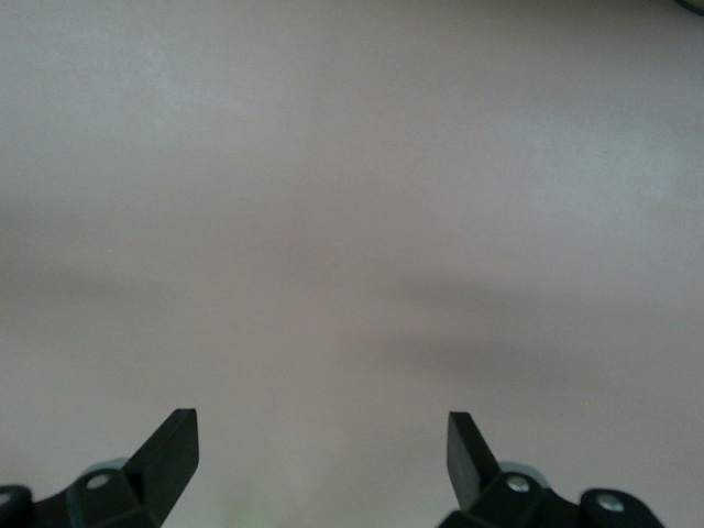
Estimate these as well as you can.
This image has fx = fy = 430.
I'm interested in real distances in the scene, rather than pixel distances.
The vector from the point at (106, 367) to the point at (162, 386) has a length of 79 millimetres.
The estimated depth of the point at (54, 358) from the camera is 574 millimetres.
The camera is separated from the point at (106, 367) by 580 millimetres.
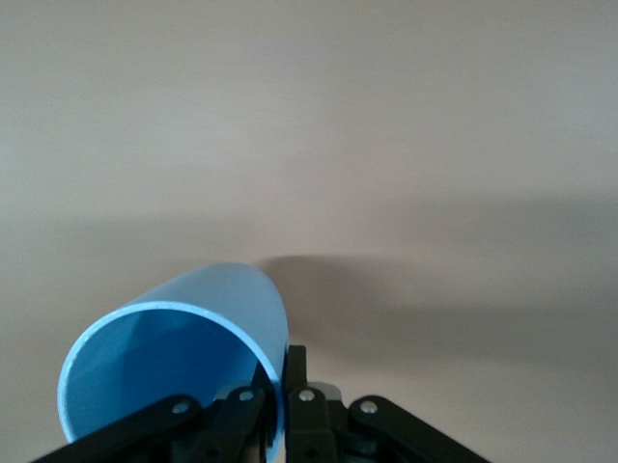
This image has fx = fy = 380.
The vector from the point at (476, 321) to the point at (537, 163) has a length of 101 millimetres.
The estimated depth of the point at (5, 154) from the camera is 275 millimetres.
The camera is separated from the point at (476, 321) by 232 millimetres.
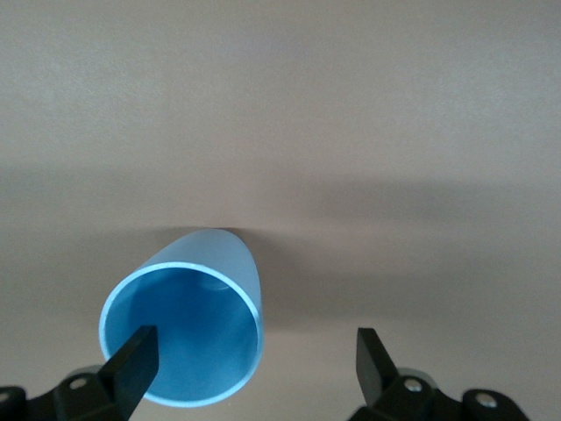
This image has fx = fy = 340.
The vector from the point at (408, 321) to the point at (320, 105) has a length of 186 millimetres.
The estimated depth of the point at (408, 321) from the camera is 278 millimetres.
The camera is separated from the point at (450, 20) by 228 millimetres.
